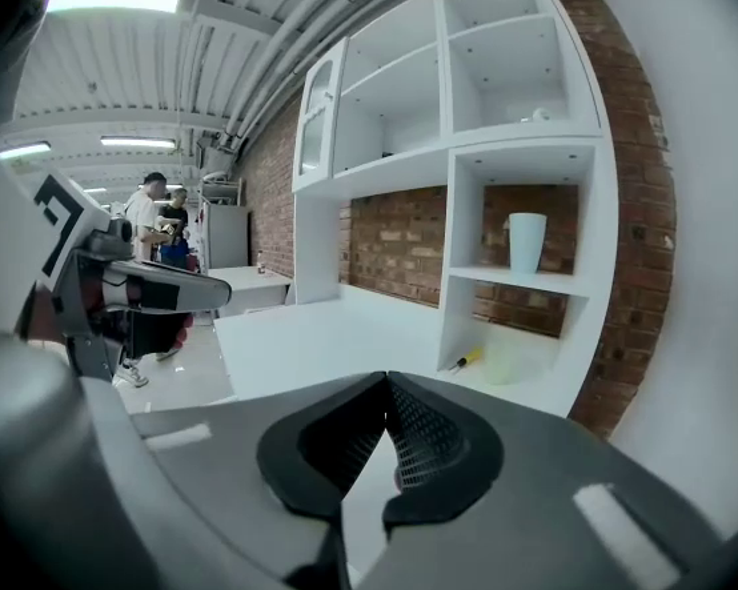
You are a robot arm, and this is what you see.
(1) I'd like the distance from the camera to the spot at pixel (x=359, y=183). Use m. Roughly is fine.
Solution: around 0.64 metres
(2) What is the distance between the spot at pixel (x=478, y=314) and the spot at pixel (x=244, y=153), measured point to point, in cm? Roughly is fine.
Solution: around 415 centimetres
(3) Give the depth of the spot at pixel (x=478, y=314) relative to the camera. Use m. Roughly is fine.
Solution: around 0.65 metres
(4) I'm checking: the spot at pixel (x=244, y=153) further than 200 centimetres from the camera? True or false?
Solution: true
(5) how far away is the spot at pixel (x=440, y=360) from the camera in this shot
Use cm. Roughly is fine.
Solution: around 44 centimetres
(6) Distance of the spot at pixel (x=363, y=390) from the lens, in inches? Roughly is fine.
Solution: around 4 inches
